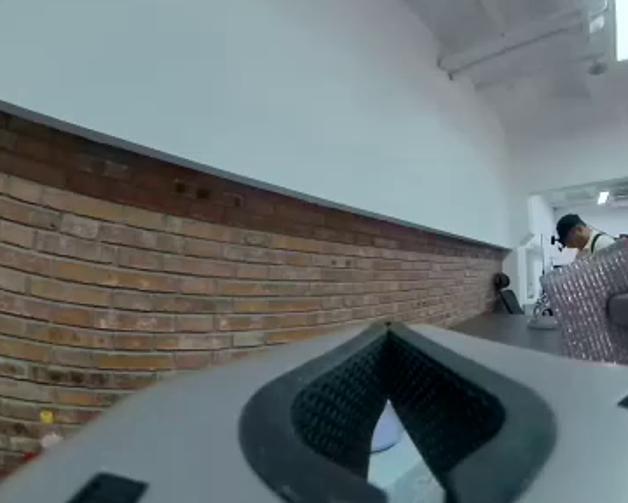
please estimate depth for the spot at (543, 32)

91.7cm.

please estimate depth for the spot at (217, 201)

86.3cm.

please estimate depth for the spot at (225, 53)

68.7cm.

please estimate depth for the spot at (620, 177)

158.6cm.

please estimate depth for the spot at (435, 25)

145.4cm.

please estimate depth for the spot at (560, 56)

122.5cm.

